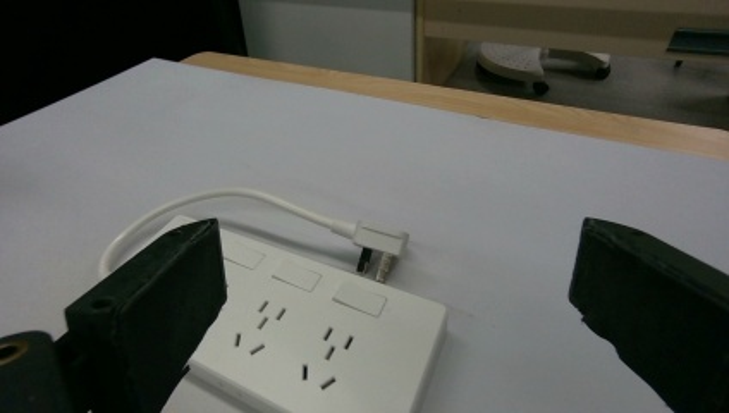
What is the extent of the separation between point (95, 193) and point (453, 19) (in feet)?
4.390

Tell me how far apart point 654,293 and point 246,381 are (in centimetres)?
17.8

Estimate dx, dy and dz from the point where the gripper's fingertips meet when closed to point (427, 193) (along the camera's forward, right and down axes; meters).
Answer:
(0.205, 0.045, -0.017)

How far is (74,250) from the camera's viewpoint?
0.300 m

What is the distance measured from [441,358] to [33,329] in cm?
26.7

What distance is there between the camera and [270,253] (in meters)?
0.248

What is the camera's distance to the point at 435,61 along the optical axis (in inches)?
63.97

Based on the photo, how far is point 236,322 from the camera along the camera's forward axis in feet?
0.694

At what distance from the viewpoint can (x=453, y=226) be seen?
28.7 centimetres

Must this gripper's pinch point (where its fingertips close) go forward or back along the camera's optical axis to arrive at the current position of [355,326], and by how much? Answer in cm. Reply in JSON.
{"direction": "forward", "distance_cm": 9.2}

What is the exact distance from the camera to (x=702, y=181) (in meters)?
0.300

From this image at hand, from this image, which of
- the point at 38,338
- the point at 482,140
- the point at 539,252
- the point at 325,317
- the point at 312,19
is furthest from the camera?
the point at 312,19

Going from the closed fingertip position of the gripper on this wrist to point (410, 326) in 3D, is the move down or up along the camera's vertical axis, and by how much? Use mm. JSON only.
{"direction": "down", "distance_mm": 58}

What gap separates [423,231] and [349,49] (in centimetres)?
142.9

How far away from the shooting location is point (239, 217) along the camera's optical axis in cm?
31.4

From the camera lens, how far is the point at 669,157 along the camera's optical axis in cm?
32.7

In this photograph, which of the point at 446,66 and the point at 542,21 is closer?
the point at 542,21

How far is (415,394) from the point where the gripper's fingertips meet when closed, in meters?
0.106

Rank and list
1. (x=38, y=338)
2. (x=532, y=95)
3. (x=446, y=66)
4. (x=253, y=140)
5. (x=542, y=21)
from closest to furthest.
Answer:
(x=38, y=338)
(x=253, y=140)
(x=542, y=21)
(x=532, y=95)
(x=446, y=66)

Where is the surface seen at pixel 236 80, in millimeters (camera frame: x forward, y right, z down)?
(535, -183, -181)

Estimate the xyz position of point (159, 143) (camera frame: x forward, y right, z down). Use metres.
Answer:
(0.417, -0.230, -0.070)

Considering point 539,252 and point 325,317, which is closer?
point 325,317

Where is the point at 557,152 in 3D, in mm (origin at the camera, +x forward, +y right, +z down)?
(346, 180, -50)

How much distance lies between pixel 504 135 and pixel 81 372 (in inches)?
14.93

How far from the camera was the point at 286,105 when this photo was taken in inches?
18.11

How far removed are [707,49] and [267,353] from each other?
4.819ft

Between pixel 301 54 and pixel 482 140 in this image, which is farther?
pixel 301 54
